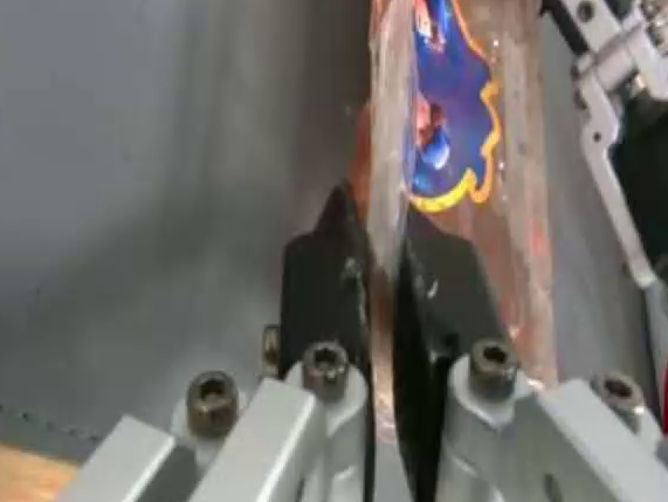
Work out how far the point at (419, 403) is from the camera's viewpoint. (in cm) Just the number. 11
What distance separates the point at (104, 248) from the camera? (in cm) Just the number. 10
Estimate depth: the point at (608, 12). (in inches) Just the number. 8
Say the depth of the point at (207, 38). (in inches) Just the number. 5
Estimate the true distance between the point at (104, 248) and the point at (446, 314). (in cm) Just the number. 6
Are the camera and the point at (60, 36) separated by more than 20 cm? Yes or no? No.
